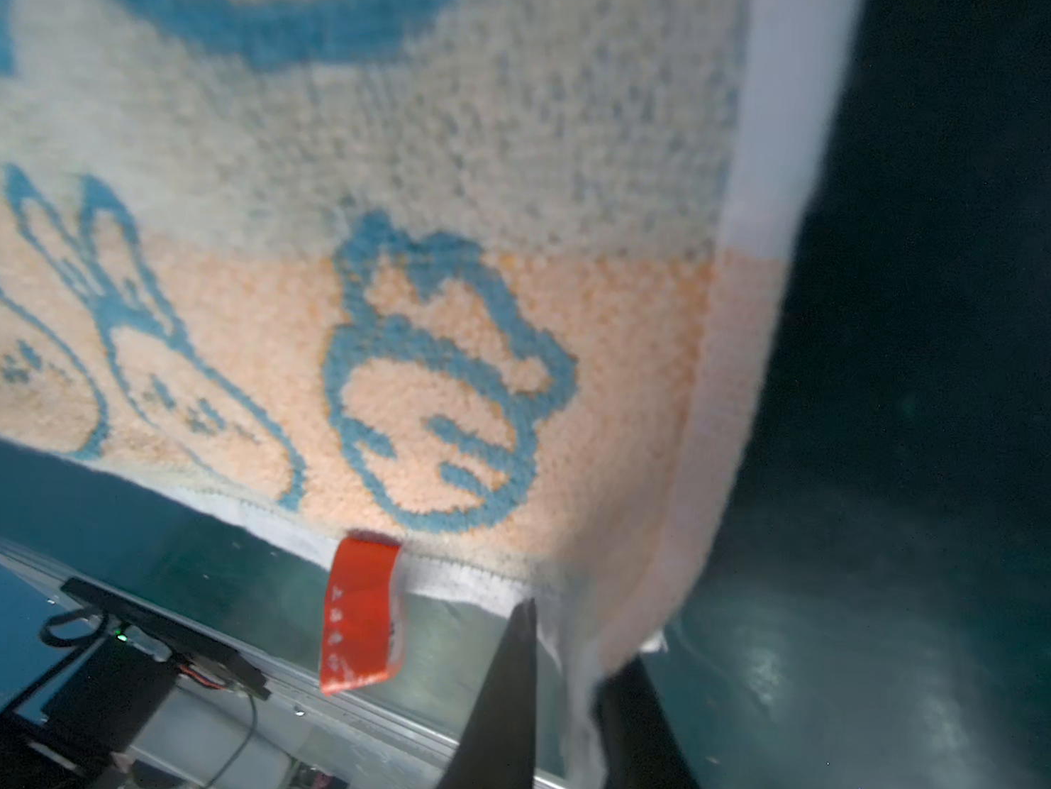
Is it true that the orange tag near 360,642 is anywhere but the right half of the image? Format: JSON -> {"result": "yes"}
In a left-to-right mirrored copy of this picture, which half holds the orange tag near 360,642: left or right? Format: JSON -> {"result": "right"}
